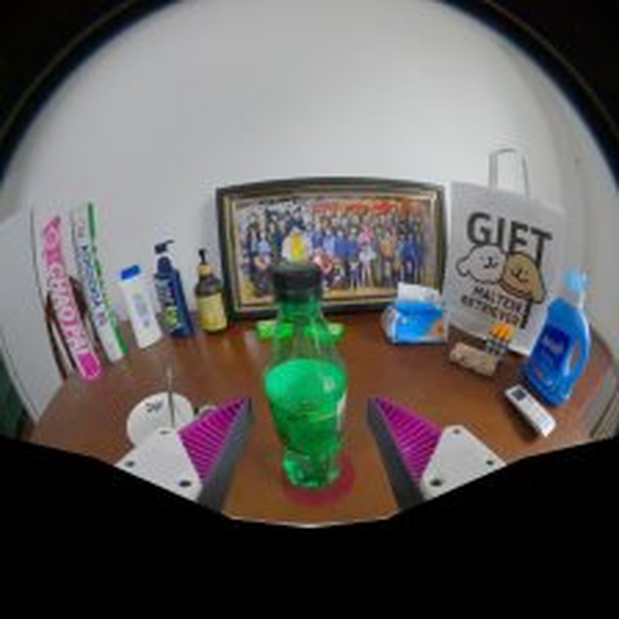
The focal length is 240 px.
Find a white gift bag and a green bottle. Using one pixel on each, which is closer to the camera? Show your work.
White gift bag: at (507, 250), depth ≈ 36.9 cm
Green bottle: at (305, 371), depth ≈ 15.0 cm
Comparison: 15.0 < 36.9
Answer: green bottle
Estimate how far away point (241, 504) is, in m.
0.199
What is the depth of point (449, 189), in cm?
61.2
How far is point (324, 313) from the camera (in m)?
0.629
